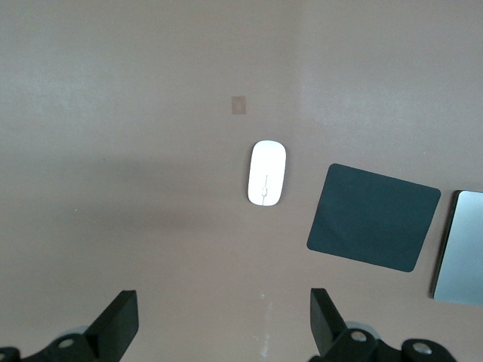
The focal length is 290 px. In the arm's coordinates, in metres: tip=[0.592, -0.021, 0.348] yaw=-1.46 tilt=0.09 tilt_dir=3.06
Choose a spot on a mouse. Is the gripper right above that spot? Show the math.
Mouse: at (269, 154)
Where the gripper would land: (241, 183)
Offset right in the picture ≈ 0.048 m
Offset up in the picture ≈ 0.050 m
Picture right, in the arm's axes = (cos(yaw), sin(yaw)) = (cos(-1.46), sin(-1.46)) = (0.111, -0.994)
Picture up, in the arm's axes = (-sin(yaw), cos(yaw)) = (0.994, 0.111)
Move = offset right · picture right + offset up · picture up = 0.048 · (0.111, -0.994) + 0.050 · (0.994, 0.111) = (0.055, -0.042) m
New position = tip + move = (0.592, -0.021) + (0.055, -0.042) = (0.647, -0.063) m
Distance to move = √(0.055² + (-0.042)²) = 0.069 m
Lined up (within 0.02 m)? 0.069 ≥ 0.02, so no
